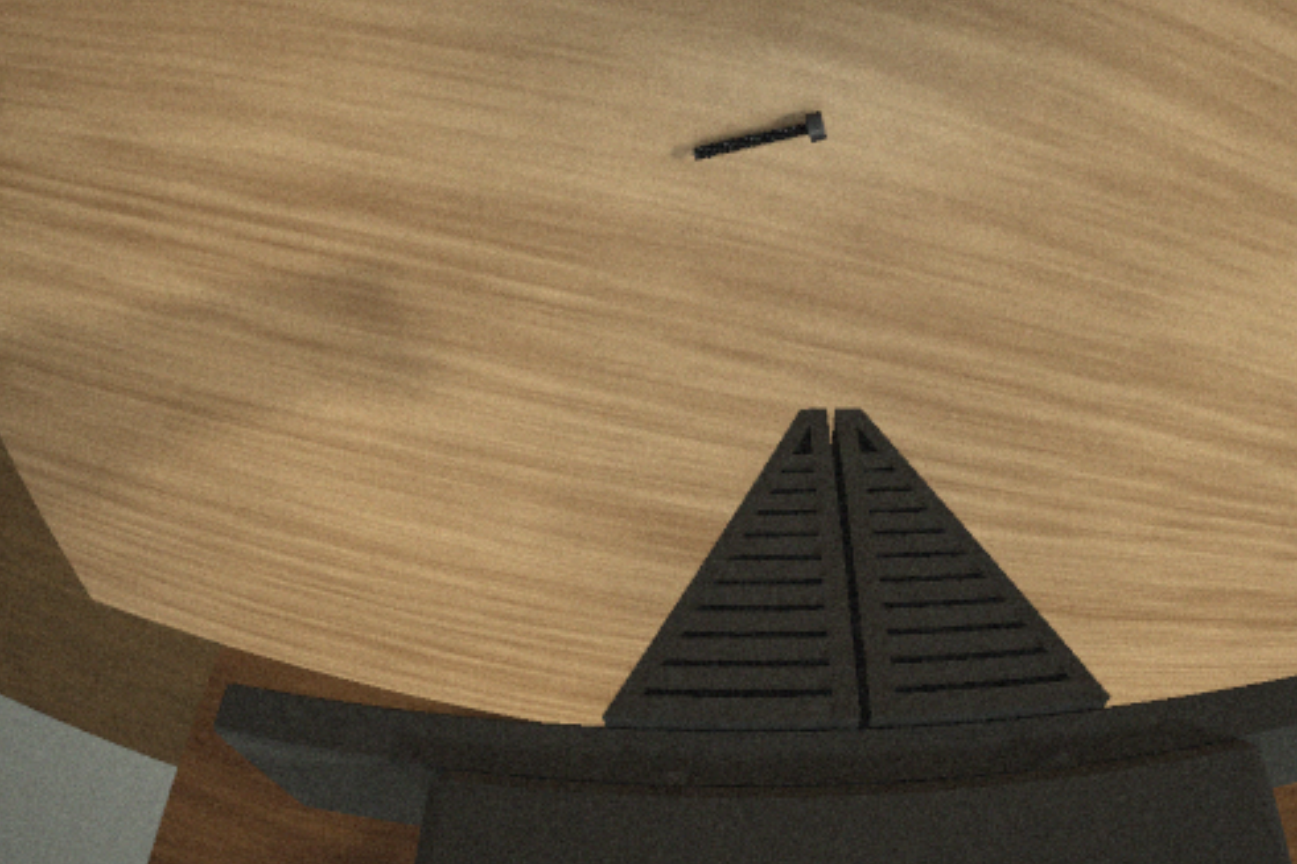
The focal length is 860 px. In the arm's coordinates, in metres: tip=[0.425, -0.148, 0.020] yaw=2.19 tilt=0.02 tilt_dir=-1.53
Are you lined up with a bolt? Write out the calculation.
Bolt: at (764, 138)
Spot straight below the gripper: (804, 153)
Gap right in the picture ≈ -0.007 m
Gap up in the picture ≈ 0.005 m
Picture right, in the arm's axes = (cos(yaw), sin(yaw)) = (cos(2.19), sin(2.19)) = (-0.580, 0.814)
Picture up, in the arm's axes = (-sin(yaw), cos(yaw)) = (-0.814, -0.580)
Move = gap right × picture right + gap up × picture up = -0.007 × (-0.580, 0.814) + 0.005 × (-0.814, -0.580) = (0.000, -0.009) m
New position = tip + move = (0.425, -0.148) + (0.000, -0.009) = (0.425, -0.157) m
Length of the move = √(0.000² + (-0.009)²) = 0.009 m
Lined up (within 0.02 m)? 0.009 < 0.02, so yes
